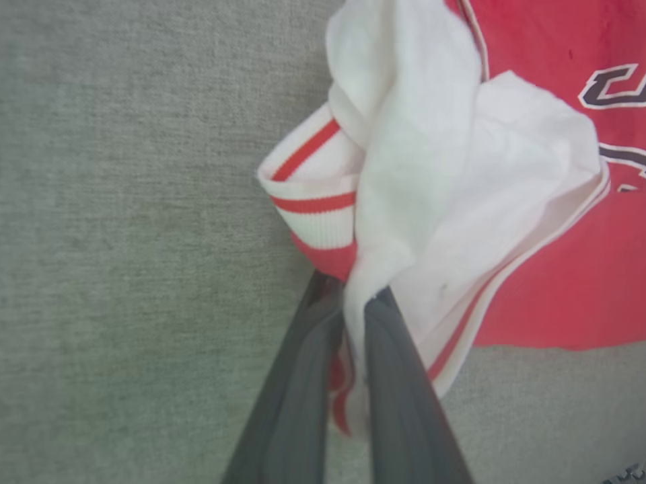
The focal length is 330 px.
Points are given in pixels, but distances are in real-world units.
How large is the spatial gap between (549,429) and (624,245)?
107 millimetres

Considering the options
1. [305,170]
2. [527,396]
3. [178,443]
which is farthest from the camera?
[527,396]

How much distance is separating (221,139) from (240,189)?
0.059ft

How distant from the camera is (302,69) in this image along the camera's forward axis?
0.122 m

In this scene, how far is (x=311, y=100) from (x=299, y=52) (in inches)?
0.74

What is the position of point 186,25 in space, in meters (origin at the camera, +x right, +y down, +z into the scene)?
(-0.047, -0.074, 0.114)

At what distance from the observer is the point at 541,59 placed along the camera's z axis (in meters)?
0.147

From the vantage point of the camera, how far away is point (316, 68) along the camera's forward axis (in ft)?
0.403

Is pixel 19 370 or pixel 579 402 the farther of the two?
pixel 579 402

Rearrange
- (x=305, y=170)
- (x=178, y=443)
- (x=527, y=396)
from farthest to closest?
(x=527, y=396)
(x=178, y=443)
(x=305, y=170)

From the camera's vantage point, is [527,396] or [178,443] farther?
[527,396]

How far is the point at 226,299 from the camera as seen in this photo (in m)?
0.115

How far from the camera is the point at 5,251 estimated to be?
10.2 cm

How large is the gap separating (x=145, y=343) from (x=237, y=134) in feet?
0.242

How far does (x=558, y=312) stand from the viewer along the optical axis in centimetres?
15.4

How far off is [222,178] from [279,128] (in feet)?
0.088

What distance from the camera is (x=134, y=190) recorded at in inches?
4.30

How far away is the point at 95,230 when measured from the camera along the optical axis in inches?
4.20

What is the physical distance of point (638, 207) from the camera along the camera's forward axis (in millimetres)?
162

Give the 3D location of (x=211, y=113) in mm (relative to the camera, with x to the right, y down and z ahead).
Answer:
(-37, -44, 115)

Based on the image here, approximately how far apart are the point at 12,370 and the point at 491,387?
17.5 cm

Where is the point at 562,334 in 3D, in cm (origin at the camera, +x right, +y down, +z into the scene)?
(12.3, 4.8, 15.6)
